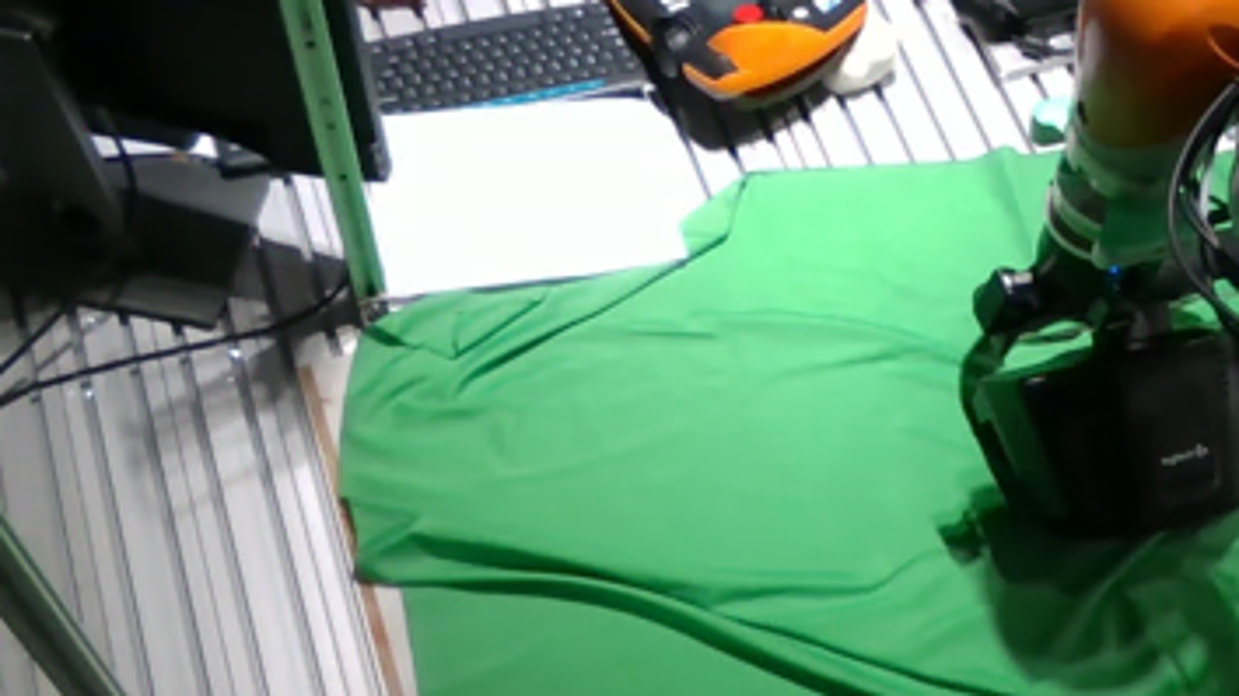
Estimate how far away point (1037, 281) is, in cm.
124.0
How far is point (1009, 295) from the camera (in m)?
1.23
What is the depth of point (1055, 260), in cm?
121.2
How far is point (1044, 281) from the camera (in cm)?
123.8
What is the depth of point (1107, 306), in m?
1.32
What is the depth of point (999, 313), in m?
1.25
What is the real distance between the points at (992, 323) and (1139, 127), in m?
0.26
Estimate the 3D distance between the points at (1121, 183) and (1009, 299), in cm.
16.7
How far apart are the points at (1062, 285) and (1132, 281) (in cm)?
8.9
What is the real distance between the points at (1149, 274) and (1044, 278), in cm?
10.3
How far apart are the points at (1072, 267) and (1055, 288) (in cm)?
4.8
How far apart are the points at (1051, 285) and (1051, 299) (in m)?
0.01
